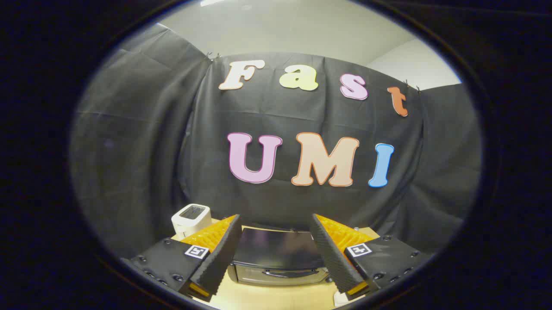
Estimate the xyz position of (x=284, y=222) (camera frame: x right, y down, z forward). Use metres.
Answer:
(0.032, 0.407, 0.742)

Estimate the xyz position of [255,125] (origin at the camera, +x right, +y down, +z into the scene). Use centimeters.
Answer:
(-12.5, -22.1, 73.2)

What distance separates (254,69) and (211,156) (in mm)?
695

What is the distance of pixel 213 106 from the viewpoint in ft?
2.450

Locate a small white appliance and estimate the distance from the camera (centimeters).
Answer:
[191,219], 46.8 centimeters

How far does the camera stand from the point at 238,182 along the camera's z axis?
0.749m

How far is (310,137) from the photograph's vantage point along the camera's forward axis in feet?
2.318

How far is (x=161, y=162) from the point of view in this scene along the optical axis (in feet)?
2.074

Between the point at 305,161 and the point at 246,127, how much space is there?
1.230ft

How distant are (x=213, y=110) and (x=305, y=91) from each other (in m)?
0.560

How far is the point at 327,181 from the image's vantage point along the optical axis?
28.16 inches

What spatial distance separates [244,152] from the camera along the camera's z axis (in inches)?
29.16

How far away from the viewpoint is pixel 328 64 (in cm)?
68.8

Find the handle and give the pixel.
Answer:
[289, 274]

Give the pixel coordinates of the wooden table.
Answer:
(271, 297)

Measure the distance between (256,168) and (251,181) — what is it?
0.281ft

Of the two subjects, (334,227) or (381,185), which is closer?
(334,227)

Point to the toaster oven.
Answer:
(276, 254)

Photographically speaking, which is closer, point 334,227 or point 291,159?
point 334,227

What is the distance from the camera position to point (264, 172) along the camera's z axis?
2.413 ft

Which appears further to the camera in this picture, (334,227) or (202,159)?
(202,159)
